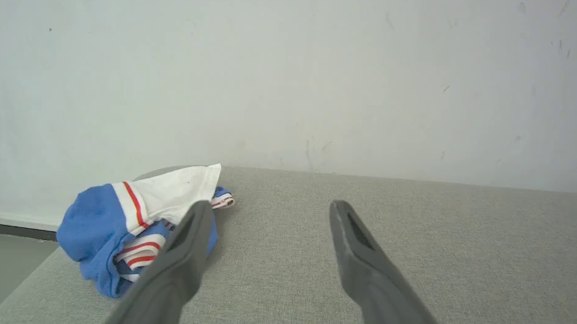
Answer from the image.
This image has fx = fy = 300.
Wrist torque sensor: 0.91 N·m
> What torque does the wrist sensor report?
The wrist sensor reports a torque of 0.91 N·m.
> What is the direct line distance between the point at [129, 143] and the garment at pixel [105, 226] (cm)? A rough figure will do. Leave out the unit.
47
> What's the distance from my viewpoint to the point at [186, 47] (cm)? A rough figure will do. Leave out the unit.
58
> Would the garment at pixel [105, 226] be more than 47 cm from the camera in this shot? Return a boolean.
False
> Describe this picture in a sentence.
Two dark gripper fingers reach over a grey surface where a crumpled blue and white cloth with red stripes lies on the left, in front of a pale wall.
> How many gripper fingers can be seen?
Two fingers
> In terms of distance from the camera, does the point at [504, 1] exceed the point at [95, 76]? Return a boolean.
False
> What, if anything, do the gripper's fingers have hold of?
The gripper isn't holding anything; its fingers are open.
